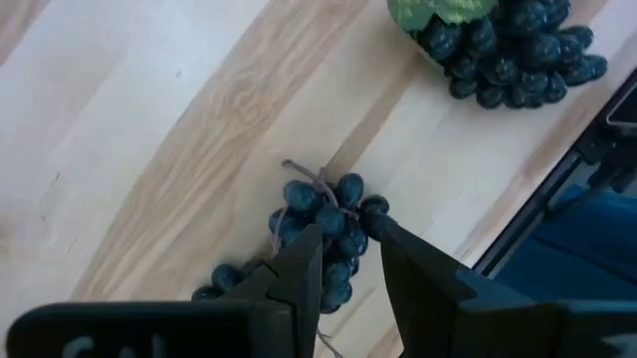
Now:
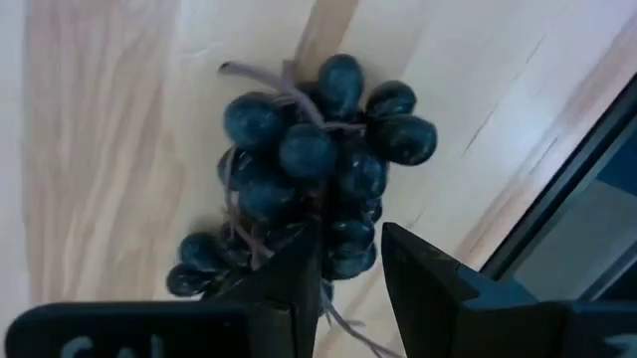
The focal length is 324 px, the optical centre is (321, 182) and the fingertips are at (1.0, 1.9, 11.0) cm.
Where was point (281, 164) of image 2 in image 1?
[315, 225]
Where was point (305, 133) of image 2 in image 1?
[332, 208]
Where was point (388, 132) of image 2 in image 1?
[374, 221]
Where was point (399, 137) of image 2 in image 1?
[378, 224]
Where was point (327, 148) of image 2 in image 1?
[341, 220]
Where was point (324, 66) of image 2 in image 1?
[344, 177]
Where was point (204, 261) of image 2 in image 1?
[228, 284]
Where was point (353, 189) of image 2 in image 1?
[348, 246]
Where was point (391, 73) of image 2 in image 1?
[377, 189]
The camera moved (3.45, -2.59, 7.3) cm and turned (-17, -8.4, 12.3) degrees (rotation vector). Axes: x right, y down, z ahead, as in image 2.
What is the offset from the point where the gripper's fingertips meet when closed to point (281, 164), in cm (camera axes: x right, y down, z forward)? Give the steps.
Same point in image 1: (315, 225)
Lens distortion: small
With the camera's turn undone = (315, 225) rotated by (17, 8.4, -12.3) degrees = (362, 124)
Parallax in x = 362 - 281 = 81 px
Pixels from centre = 362 - 321 = 41 px
Depth = (focal length * move right - pixels from centre * move ahead) / parallax = (324 * 3.45 - 41 * 7.3) / 81 = (1117.8 - 299.3) / 81 = 818.5 / 81 = 10.1 cm
Right of the camera = (x - centre x) * depth / focal length = (281 - 321) * 10.1 / 324 = -1.2 cm
Down from the camera = (y - centre y) * depth / focal length = (164 - 182) * 10.1 / 324 = -0.6 cm
From the fingertips = (right, down, depth) - fingertips = (-1.2, -0.6, 10.1) - (1.0, 1.9, 11.0) = (-2.2, -2.5, -0.9) cm
Between the fingers? no
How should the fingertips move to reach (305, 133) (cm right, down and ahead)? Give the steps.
Same point in image 1: (332, 208)
Lens distortion: small
With the camera's turn undone = (332, 208) rotated by (17, 8.4, -12.3) degrees = (376, 102)
Parallax in x = 376 - 305 = 71 px
Pixels from centre = 376 - 321 = 55 px
Depth = (focal length * move right - pixels from centre * move ahead) / parallax = (324 * 3.45 - 55 * 7.3) / 71 = (1117.8 - 401.5) / 71 = 716.3 / 71 = 10.1 cm
Right of the camera = (x - centre x) * depth / focal length = (305 - 321) * 10.1 / 324 = -0.5 cm
Down from the camera = (y - centre y) * depth / focal length = (133 - 182) * 10.1 / 324 = -1.5 cm
From the fingertips = (right, down, depth) - fingertips = (-0.5, -1.5, 10.1) - (1.0, 1.9, 11.0) = (-1.5, -3.4, -0.9) cm
Between the fingers? no
